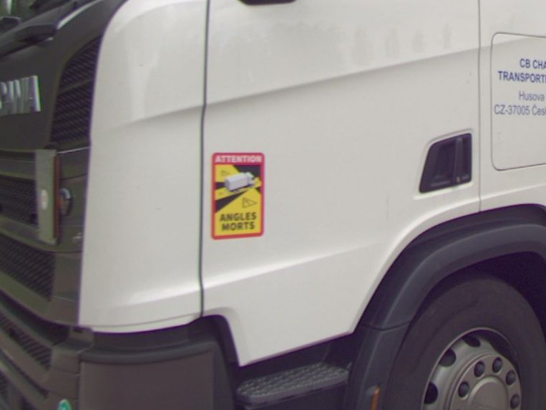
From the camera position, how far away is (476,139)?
8.76 feet

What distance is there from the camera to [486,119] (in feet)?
8.86

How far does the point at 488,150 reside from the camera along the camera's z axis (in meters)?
2.72

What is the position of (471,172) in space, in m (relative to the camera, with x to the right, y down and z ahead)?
(0.77, -0.12, 2.69)

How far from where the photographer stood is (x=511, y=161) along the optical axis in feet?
9.02

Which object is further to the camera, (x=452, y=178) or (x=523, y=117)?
(x=523, y=117)

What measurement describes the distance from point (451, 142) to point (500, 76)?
14.3 inches

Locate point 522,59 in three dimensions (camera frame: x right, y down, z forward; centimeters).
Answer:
(103, -57, 279)

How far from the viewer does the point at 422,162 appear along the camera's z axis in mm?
2584

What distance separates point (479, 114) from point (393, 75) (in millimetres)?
439

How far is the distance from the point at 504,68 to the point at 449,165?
0.48 m

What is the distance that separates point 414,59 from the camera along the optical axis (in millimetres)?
2525

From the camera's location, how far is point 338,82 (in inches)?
96.5

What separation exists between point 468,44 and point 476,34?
46 millimetres

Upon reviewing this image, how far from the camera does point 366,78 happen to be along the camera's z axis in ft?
8.10

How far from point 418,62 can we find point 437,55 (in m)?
0.08

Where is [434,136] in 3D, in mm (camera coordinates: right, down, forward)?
(602, -242, 2596)

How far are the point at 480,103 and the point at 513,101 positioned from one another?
18 centimetres

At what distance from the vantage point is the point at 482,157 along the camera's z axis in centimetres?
271
